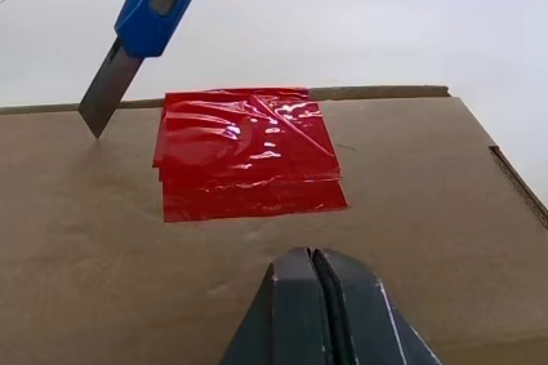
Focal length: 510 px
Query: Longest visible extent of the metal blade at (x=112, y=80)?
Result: 2.3 centimeters
